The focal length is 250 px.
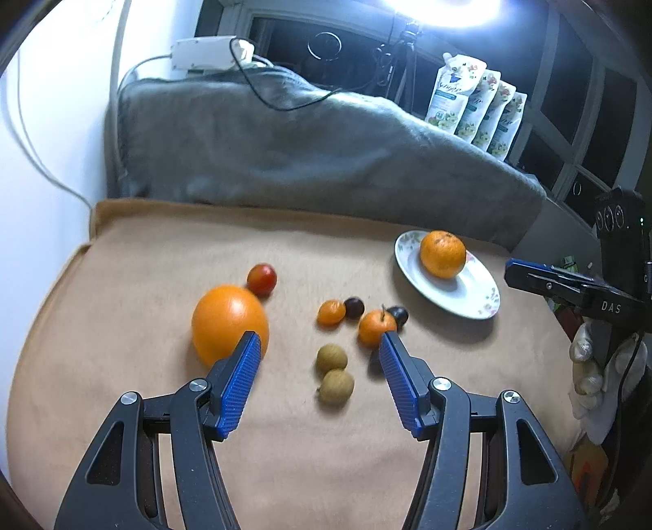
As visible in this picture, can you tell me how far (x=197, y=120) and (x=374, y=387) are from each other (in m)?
0.366

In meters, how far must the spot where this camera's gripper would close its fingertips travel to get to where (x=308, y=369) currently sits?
0.092

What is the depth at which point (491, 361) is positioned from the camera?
0.798ft

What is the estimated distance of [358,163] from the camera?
0.310 m

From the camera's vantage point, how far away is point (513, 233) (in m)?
0.452

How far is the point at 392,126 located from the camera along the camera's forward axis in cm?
28.8

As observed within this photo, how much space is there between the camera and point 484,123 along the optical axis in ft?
1.460

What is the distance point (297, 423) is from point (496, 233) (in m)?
0.531

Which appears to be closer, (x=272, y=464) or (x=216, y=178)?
(x=272, y=464)

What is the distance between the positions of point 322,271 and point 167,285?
0.594 feet

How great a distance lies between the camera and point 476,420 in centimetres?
5.7

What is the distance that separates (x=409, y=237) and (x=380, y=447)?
0.291 metres

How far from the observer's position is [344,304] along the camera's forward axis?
255 millimetres

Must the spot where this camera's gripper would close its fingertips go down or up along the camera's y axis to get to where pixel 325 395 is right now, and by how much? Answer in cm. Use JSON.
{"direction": "down", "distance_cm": 6.3}

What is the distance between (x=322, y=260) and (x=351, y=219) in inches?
3.69

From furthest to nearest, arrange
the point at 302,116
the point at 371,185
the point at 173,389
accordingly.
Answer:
the point at 371,185 > the point at 302,116 > the point at 173,389

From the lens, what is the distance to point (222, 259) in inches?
10.90

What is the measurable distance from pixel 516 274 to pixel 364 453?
0.180 meters

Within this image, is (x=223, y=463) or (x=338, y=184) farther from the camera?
(x=338, y=184)

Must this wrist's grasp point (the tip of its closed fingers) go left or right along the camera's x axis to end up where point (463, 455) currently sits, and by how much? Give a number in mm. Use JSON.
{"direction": "right", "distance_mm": 36}

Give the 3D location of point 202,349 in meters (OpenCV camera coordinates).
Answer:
(-0.086, 0.057, 0.161)

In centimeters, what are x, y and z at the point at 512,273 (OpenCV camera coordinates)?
(14.5, 0.2, 14.9)

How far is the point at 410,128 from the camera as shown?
0.956 feet

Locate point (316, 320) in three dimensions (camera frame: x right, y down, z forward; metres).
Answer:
(-0.004, 0.050, 0.248)

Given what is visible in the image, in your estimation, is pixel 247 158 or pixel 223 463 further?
pixel 247 158

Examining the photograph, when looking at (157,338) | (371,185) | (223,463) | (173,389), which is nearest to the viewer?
(223,463)

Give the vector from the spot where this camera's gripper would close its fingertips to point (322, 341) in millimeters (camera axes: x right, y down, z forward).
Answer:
(1, 33, 100)
